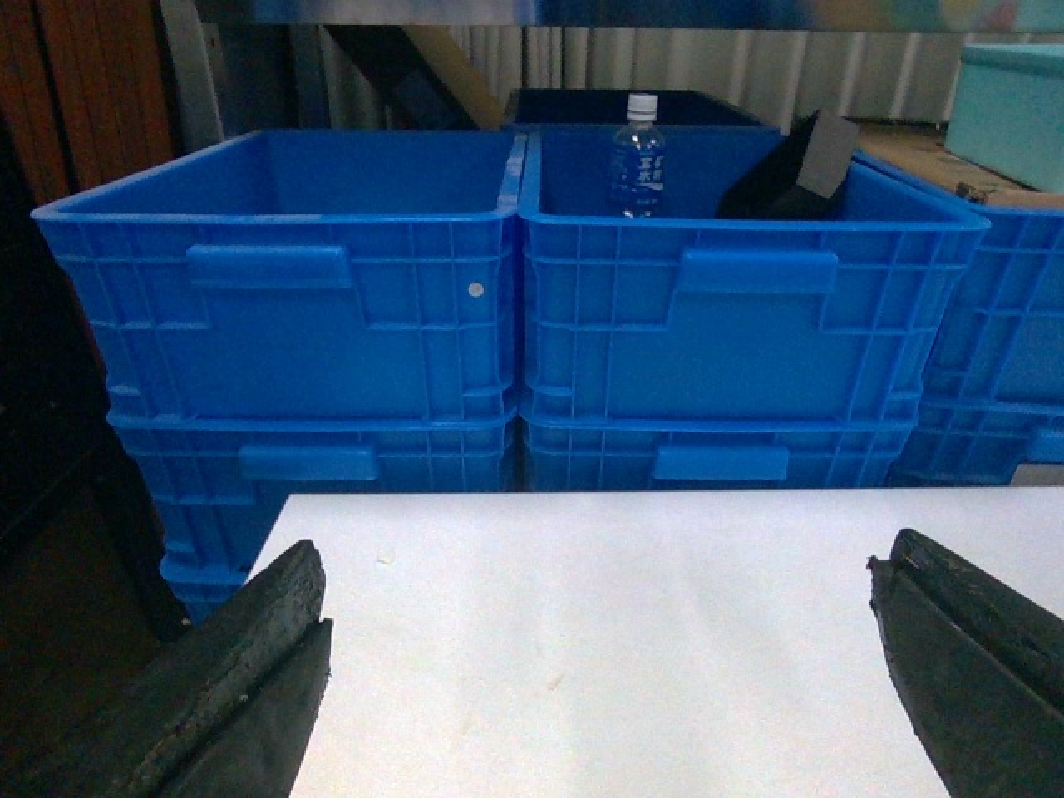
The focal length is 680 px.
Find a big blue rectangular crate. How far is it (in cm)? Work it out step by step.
Position in the image: (283, 273)
Endpoints: (68, 273), (514, 276)
Span in the image = √((514 − 68)² + (276 − 273)²) = 446 px
True span ≈ 30.4 cm
Distance = focal length × true span / span in the image = 680 × 30.4 / 446 = 46.3 cm
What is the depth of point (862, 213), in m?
0.599
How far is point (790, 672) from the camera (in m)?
0.385
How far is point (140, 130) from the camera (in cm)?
75.7
